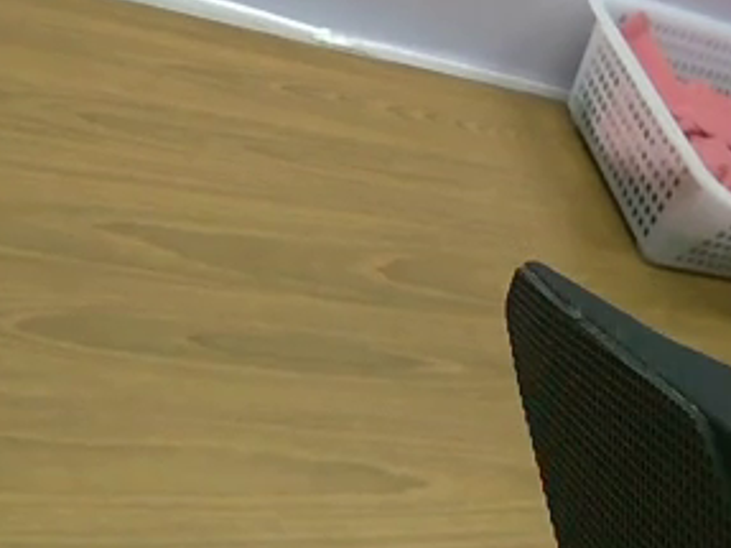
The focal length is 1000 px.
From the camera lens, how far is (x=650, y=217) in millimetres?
790

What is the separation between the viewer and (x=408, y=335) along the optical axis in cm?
63.1

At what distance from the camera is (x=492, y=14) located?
86.5 cm

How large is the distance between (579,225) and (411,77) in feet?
0.596

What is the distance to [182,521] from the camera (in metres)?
0.478

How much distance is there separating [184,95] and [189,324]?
0.200 metres

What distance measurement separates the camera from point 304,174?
684 mm

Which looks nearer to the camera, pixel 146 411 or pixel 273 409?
pixel 146 411

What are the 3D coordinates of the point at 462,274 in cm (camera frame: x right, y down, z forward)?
(6.4, -0.1, 69.5)

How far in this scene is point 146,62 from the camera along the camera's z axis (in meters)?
0.684

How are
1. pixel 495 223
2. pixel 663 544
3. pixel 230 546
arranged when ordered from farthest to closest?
1. pixel 495 223
2. pixel 230 546
3. pixel 663 544

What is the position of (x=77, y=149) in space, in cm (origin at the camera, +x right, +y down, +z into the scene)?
(-17.8, -7.7, 59.9)

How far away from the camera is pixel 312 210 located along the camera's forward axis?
2.187 ft

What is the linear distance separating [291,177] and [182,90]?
99 millimetres

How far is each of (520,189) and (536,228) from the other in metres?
0.041

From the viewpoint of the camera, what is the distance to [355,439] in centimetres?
55.9

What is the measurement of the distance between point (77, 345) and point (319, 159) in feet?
0.837

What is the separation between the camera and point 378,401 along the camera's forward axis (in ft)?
1.920

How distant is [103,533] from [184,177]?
0.249 m

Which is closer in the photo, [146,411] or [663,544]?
[663,544]

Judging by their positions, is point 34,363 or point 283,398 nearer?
point 34,363

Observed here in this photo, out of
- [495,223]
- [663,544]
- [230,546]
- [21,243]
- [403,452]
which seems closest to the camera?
[663,544]

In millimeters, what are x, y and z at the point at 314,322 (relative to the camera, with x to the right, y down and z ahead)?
(-31, 28, 601)
